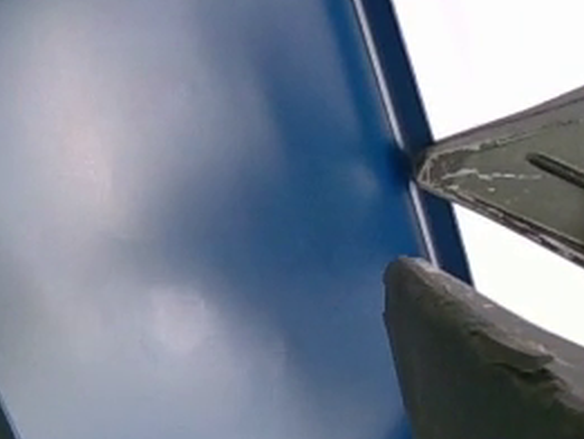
* **depth reading for the spot at (74,243) (millimeters):** 181
* **distance camera to the spot at (157,90) (millimeters):** 208
* **the spot at (45,377) z-depth (millimeters):** 170
* **depth to the spot at (104,305) (millimeters):** 186
